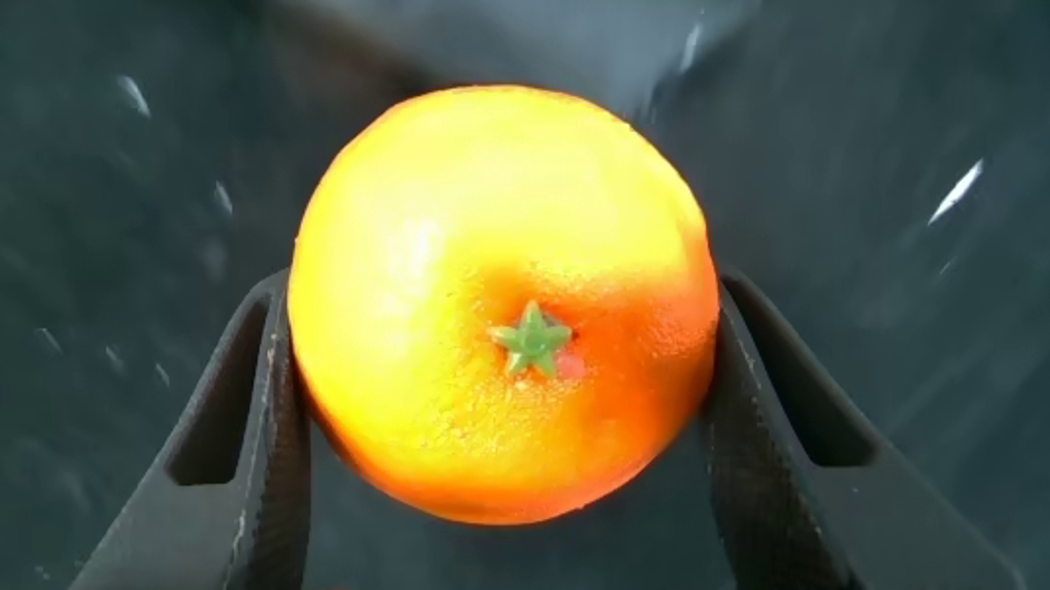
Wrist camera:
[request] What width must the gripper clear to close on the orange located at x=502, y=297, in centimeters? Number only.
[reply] 6.6
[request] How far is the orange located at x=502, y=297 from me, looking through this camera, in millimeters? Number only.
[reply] 82
